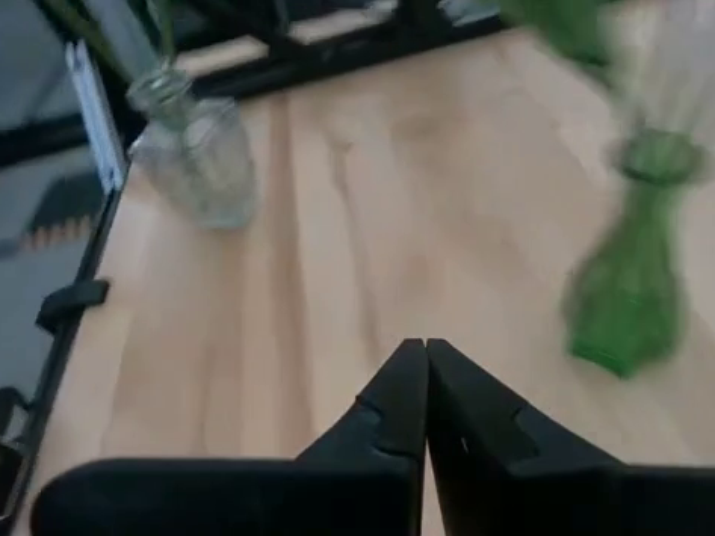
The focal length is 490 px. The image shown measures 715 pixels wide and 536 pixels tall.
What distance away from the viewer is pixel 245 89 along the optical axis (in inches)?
22.52

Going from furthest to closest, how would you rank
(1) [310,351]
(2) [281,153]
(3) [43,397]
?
(2) [281,153] > (3) [43,397] > (1) [310,351]

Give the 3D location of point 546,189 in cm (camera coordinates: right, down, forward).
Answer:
(14.8, -6.2, 37.2)

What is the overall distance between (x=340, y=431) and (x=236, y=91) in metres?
0.574

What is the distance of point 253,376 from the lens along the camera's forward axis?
320 millimetres

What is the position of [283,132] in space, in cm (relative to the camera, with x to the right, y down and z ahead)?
(-7.7, -14.3, 51.5)

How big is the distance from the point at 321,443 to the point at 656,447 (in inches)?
9.50

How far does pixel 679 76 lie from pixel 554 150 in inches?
6.09

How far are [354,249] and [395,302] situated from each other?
64 millimetres

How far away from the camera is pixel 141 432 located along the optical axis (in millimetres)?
312

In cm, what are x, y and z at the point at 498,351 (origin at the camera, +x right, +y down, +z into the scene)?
(8.6, 5.0, 29.1)

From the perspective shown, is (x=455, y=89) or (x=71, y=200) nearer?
(x=455, y=89)

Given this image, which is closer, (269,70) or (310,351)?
(310,351)

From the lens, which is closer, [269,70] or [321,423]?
[321,423]

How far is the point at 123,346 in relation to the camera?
0.365 m

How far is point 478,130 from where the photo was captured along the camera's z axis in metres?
0.442

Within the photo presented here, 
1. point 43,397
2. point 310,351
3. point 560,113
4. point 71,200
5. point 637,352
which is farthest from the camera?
point 71,200

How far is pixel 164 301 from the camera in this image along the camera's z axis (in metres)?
0.387

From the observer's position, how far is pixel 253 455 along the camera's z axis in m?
0.283

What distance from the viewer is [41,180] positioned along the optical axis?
59.7cm

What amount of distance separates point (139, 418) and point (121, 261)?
0.166 m

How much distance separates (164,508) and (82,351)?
0.389 m

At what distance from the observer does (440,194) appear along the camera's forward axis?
0.396 meters
